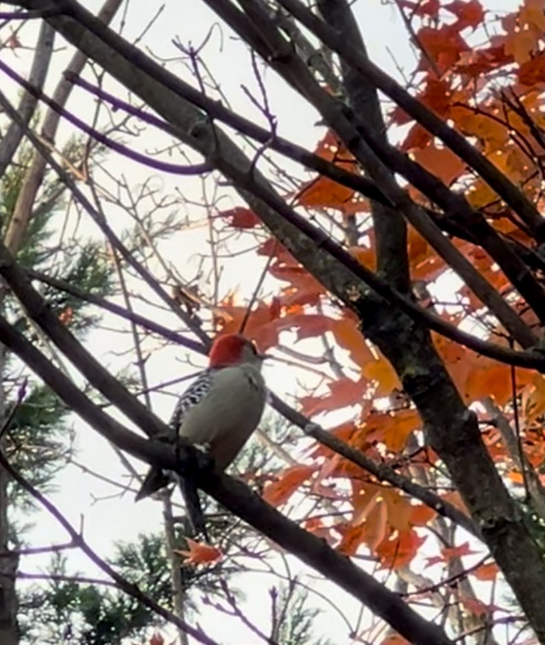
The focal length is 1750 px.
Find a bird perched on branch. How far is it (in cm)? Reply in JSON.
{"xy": [217, 413], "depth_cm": 204.1}
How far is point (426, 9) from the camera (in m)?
1.676
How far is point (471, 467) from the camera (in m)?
1.388
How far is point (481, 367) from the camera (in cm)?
152.3
